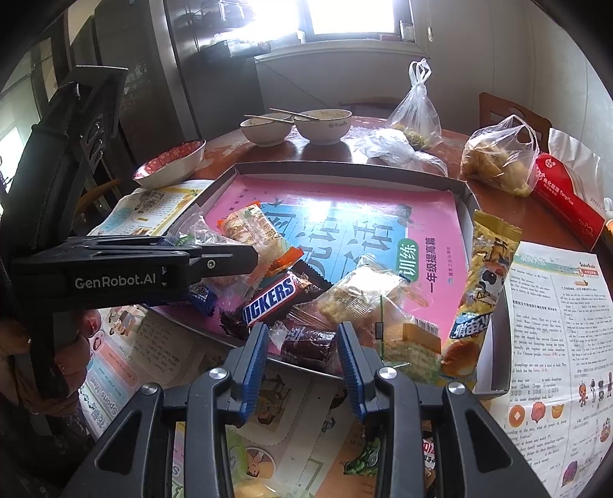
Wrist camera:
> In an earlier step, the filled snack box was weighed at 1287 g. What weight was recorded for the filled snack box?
1287 g
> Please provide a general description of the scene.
An indoor table is covered with printed newspaper-like sheets and holds a shallow open box containing various packaged snacks. Bowls, tied plastic bags and a red package stand around the box, with a window in the background. A black gripper with two fingers reaches in from the foreground, and a hand holds another black device at the left.
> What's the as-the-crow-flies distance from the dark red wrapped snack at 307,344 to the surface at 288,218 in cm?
15 centimeters
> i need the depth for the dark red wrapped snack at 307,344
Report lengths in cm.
12 centimeters
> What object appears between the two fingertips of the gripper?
A small, dark brownish snack in a shiny wrapper appears between the fingertips.
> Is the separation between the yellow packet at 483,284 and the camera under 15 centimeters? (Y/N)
Y
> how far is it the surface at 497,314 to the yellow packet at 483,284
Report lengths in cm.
4 centimeters
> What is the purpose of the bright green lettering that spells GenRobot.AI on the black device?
The GenRobot.AI lettering is not bright green; it is a pale, whitish colour, and it appears to be a brand name.
